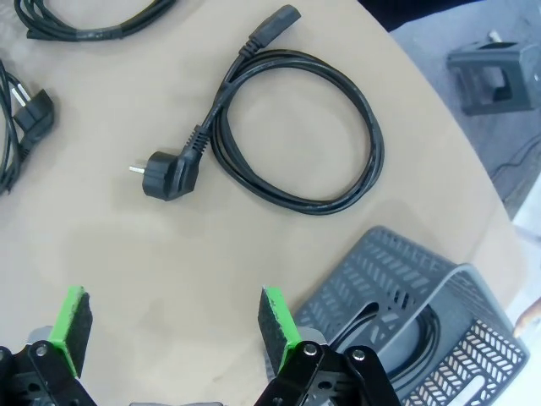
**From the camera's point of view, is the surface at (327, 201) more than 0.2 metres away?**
yep

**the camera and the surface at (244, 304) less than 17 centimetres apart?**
nope

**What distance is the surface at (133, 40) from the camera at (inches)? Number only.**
10.3

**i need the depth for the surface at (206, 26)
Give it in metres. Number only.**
0.253

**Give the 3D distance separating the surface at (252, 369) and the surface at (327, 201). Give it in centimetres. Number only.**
22.0

